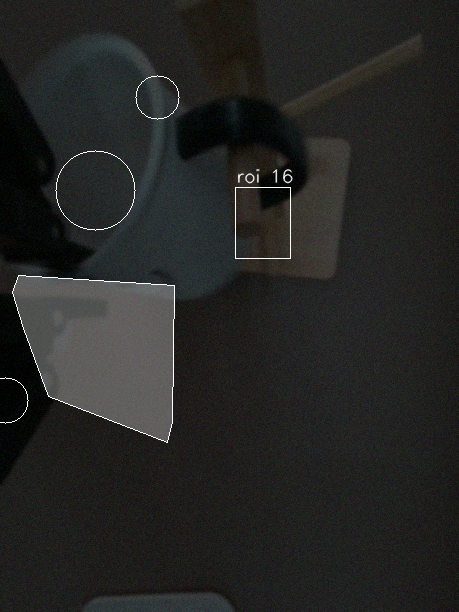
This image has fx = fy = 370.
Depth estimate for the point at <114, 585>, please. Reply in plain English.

It's roughly 502 mm from the lens.

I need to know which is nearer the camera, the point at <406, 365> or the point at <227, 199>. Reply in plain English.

The point at <227, 199> is closer to the camera.

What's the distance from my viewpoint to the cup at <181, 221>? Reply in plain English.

148 mm.

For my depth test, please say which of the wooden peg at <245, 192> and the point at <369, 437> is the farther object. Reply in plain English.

The point at <369, 437> is the more distant one.

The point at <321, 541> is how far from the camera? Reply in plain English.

Approximately 450 mm.

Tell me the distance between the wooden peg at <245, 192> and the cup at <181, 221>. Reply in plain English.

Somewhere around 37 mm.

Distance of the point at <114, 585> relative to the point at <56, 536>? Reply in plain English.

Around 104 mm, point to point.

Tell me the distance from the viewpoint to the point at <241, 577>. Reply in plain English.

Somewhere near 469 mm.

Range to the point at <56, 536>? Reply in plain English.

Looks like 516 mm.

